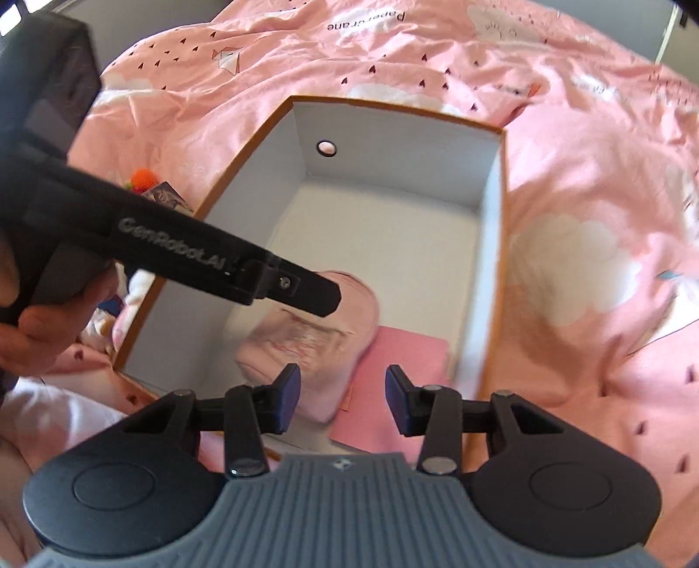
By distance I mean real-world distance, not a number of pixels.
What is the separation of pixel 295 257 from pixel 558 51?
0.83 metres

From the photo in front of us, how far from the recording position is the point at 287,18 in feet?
1.77

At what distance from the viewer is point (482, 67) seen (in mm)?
441

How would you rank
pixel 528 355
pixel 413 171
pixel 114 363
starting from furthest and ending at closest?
1. pixel 413 171
2. pixel 528 355
3. pixel 114 363

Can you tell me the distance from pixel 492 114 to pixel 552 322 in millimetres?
313

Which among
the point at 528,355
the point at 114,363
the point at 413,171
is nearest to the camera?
the point at 114,363

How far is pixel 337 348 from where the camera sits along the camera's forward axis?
223 mm

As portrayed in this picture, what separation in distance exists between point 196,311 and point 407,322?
0.612 ft

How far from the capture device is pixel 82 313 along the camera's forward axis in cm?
11.1

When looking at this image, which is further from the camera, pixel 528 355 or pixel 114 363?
pixel 528 355

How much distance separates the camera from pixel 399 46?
465mm

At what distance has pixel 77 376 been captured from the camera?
21.5 centimetres

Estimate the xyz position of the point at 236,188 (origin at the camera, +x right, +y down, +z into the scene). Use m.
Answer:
(-0.091, -0.090, 0.262)

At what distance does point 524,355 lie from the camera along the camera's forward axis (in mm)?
240

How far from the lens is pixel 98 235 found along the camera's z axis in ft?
0.26

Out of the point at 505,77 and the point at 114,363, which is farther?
the point at 505,77

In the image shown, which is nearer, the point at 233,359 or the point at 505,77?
the point at 233,359

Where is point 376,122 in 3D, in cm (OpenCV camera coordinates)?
(3.3, -16.7, 29.0)

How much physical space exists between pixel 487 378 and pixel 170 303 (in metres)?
0.22

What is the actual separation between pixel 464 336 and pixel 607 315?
0.13m

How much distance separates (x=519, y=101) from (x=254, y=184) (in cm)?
40.1

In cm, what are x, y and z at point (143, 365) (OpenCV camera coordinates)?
(-14.2, 5.1, 19.9)

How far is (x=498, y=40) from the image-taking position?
0.53 meters
